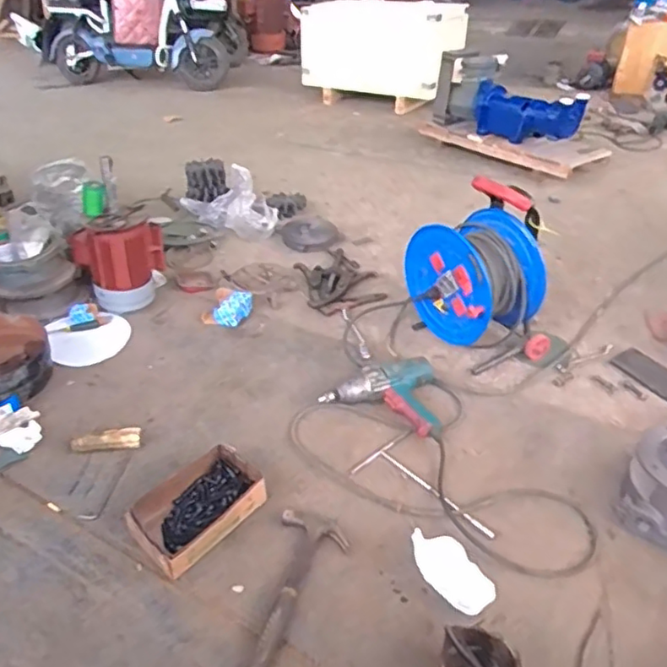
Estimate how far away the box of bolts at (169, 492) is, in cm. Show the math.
Edge pixels: (143, 552), (247, 462)
Real size ≈ 25.3 cm
Size in the image = √((247 − 143)² + (552 − 462)²) = 138 px
Focal length ≈ 610 px
Distance = focal length × real size ÷ size in the image = 610 × 25.3 ÷ 138 = 111.8 cm
